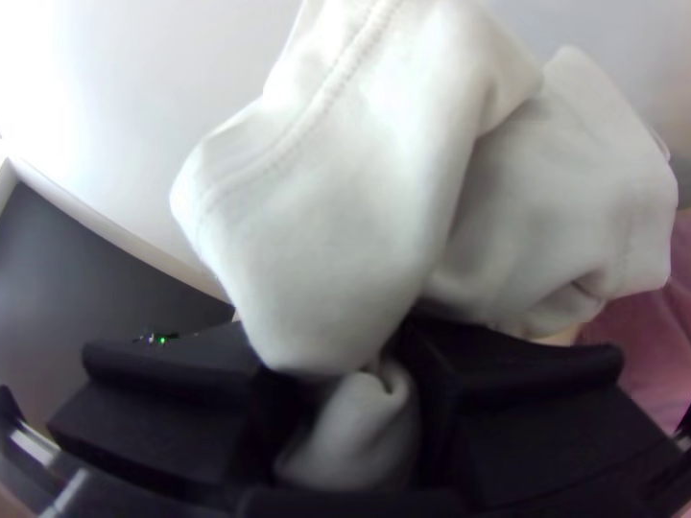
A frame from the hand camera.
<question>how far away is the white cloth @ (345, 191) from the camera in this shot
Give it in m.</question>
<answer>0.069 metres</answer>
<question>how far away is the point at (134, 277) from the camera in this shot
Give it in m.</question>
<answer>1.388 metres</answer>
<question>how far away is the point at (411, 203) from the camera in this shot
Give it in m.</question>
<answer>0.066 metres</answer>
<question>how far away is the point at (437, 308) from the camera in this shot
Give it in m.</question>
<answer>0.081 metres</answer>
